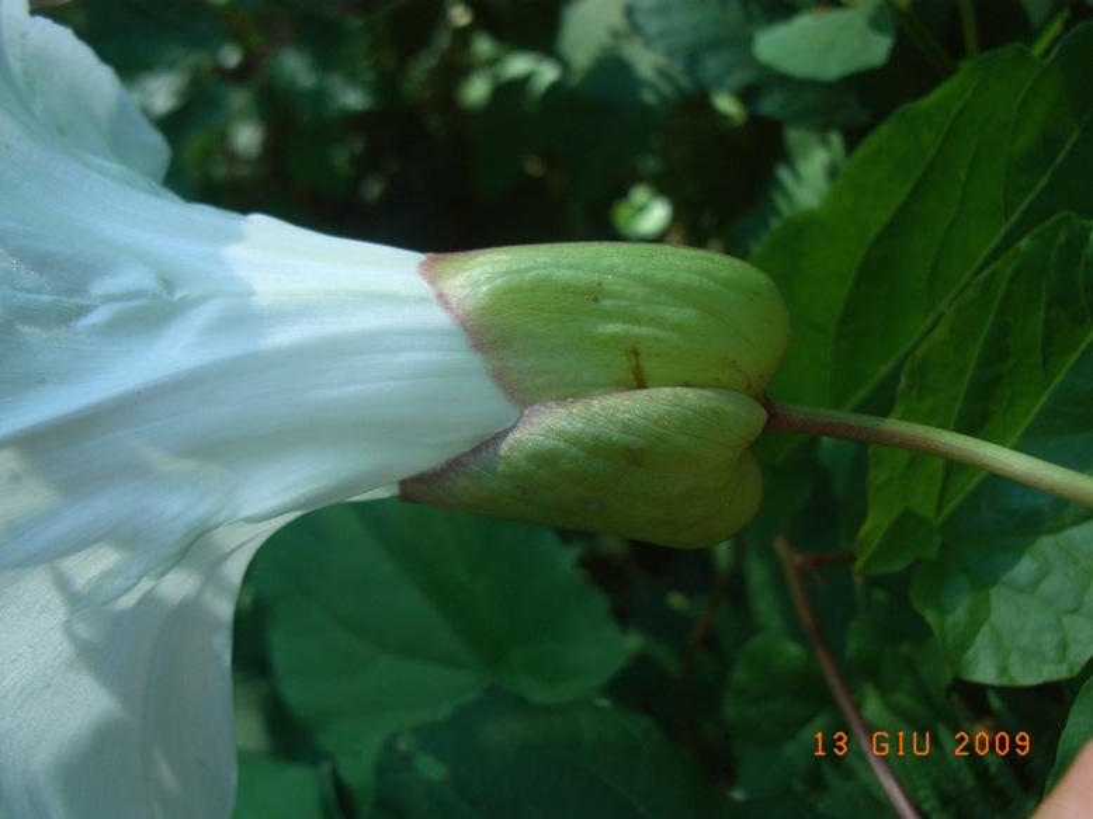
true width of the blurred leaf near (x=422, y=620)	38 millimeters
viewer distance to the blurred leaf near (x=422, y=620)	183 millimeters
